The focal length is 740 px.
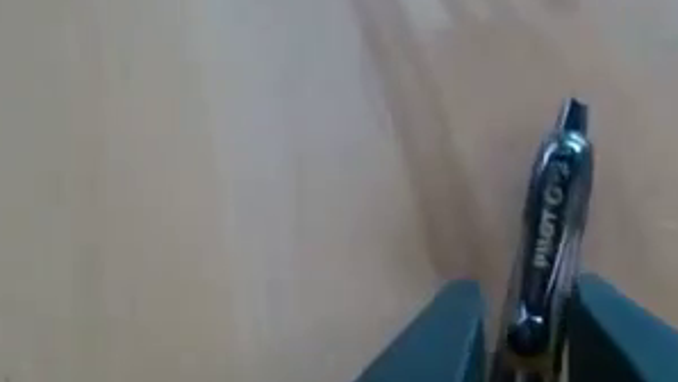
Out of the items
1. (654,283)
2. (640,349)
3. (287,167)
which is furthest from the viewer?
(287,167)

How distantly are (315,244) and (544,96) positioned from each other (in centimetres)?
4.5

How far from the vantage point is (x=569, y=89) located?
118 mm

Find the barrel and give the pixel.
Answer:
[528, 305]

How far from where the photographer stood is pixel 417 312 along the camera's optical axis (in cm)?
9.6

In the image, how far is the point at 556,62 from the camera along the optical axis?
0.122 metres

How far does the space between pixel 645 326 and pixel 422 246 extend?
33 millimetres

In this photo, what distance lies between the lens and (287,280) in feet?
0.353

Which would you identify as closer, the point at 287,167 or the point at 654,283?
the point at 654,283

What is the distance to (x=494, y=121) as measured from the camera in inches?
4.51

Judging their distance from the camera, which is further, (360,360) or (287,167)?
(287,167)

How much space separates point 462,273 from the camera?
0.324ft

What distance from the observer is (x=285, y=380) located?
9.9cm

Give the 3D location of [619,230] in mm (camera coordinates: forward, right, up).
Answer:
(101, 40, -6)

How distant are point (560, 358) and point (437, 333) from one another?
0.057 feet

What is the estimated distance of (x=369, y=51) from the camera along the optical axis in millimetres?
126

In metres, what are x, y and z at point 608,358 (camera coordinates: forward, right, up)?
(0.077, 0.029, -0.018)

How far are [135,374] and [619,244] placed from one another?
0.216 ft
